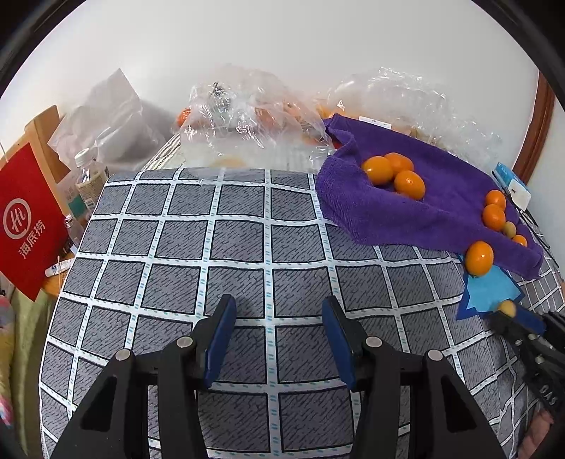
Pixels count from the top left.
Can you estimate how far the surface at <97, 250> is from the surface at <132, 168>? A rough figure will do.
11 inches

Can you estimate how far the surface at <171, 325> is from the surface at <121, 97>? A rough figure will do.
15 inches

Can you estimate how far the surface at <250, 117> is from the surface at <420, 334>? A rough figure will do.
11 inches

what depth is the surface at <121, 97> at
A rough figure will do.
9 inches

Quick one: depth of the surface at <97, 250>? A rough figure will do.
5 inches

